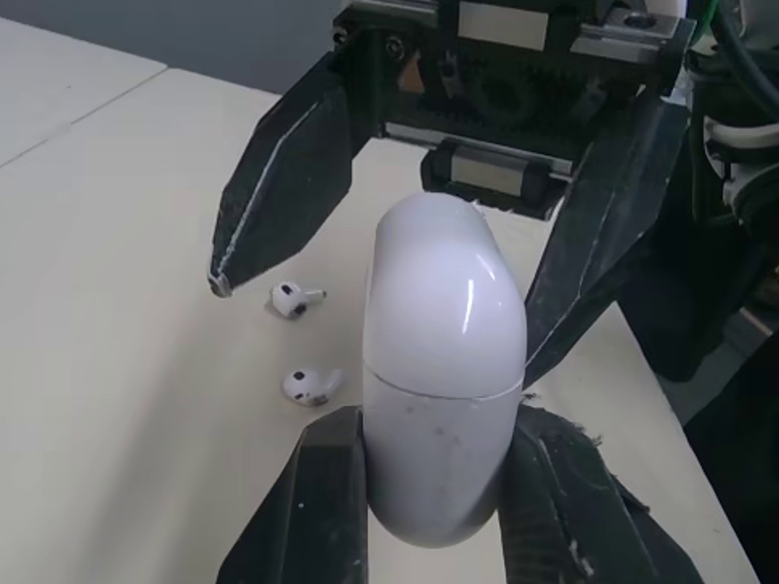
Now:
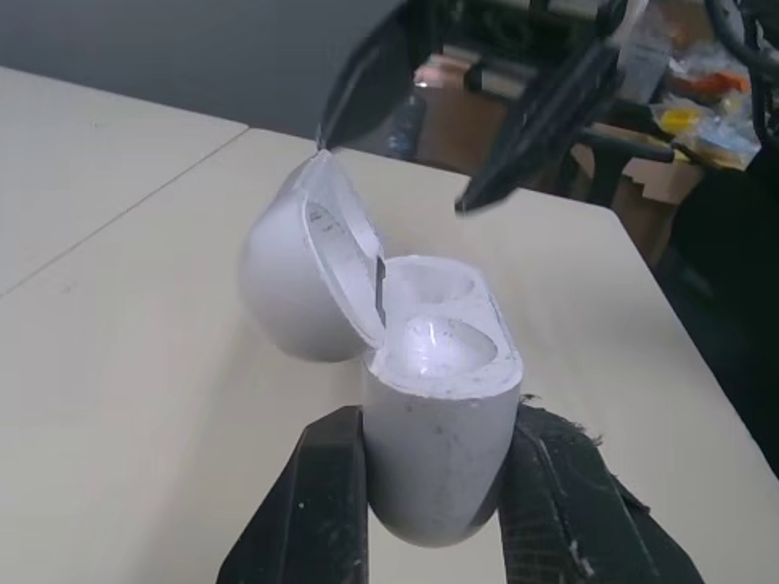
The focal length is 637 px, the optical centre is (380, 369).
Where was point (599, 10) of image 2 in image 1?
moved
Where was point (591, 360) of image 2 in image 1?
hidden
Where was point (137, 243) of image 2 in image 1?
[30, 190]
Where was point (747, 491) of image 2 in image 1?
[668, 468]
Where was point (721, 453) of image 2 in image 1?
[645, 428]
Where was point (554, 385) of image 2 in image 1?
hidden
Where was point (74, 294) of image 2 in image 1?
out of view
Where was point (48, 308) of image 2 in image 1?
out of view
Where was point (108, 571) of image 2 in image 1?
out of view
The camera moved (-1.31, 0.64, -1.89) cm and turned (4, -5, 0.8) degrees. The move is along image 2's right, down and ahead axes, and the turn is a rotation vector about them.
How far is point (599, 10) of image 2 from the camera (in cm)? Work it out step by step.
Match in image 1: it moved, so can't triangulate
Depth ≈ 19.4 cm
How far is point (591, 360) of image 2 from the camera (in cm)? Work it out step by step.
Match in image 1: hidden, so can't triangulate
Depth ≈ 36.7 cm
